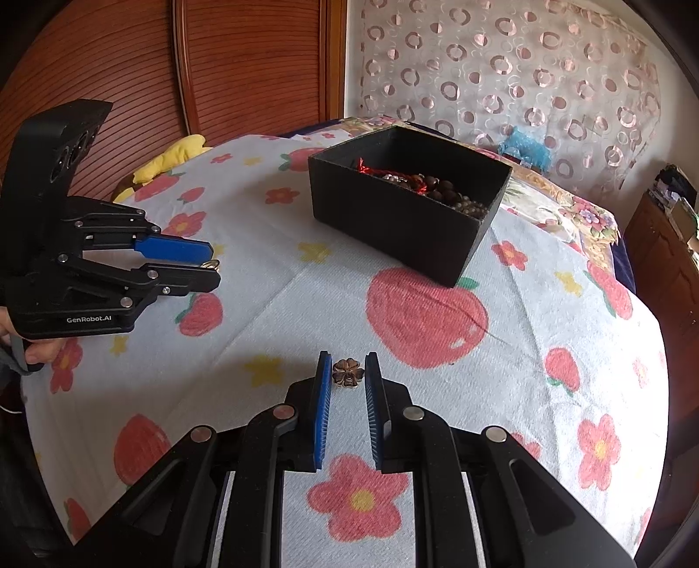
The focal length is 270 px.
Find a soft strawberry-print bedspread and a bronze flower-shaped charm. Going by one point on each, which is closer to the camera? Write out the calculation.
Soft strawberry-print bedspread: pixel (437, 315), depth ≈ 15.9 cm
Bronze flower-shaped charm: pixel (348, 372), depth ≈ 12.6 cm
Compare the depths: 12.6 < 15.9
Answer: bronze flower-shaped charm
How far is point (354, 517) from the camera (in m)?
0.089
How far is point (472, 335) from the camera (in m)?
0.150
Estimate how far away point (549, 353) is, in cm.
13.8
